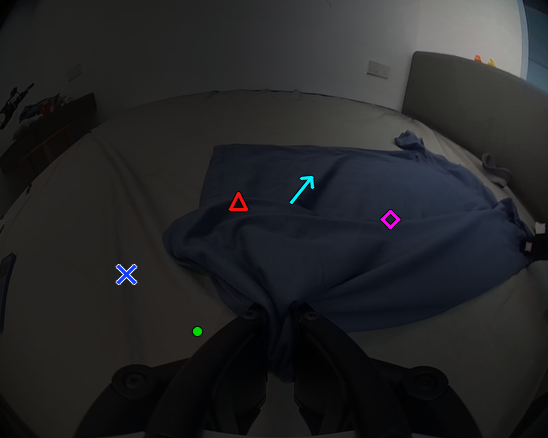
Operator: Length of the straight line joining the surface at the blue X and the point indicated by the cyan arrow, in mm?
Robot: 263 mm.
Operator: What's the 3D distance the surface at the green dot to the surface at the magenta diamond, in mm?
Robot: 244 mm.
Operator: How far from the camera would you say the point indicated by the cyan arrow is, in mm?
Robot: 271 mm.
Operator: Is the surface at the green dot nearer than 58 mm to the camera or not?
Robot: No.
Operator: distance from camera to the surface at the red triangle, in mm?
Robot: 206 mm.
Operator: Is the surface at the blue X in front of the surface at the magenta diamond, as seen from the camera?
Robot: Yes.
